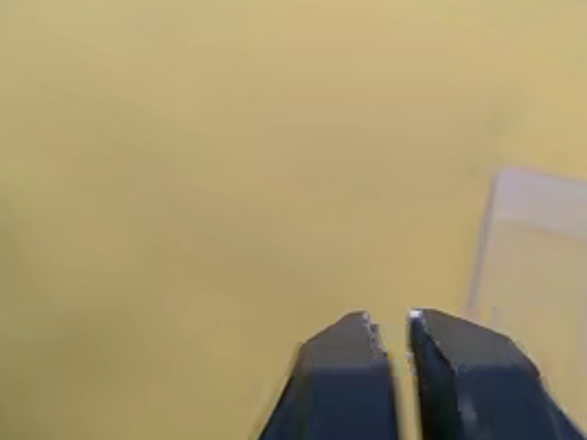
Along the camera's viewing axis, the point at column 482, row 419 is 2.8 in out.
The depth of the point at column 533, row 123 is 11.5 in.
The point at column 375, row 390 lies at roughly 2.9 in from the camera.
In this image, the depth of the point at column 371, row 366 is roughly 3.0 in.
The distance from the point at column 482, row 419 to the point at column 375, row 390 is 0.4 in.
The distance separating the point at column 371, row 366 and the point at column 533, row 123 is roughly 9.1 in.
